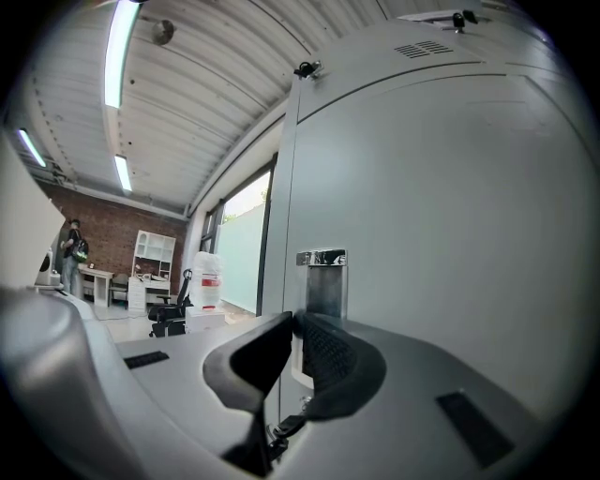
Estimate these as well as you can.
distance camera the spot at pixel column 384, row 273
(in cm) A rough figure will do.

7

Need depth of the spot at pixel column 264, row 330 from the camera. (in cm) A rough figure will do.

8

Please report the distance between the lens and the spot at pixel column 346, row 303. (in cm) A rough figure will do.

10

How far does the camera sit from the spot at pixel column 289, row 257 in cm? A rough figure will do.

12

How far does the spot at pixel column 346, row 303 sit from the spot at pixel column 181, row 307 in cm? A rough figure will do.

233

What's the depth to the spot at pixel column 269, row 204 in cm? A rough figure will do.

132

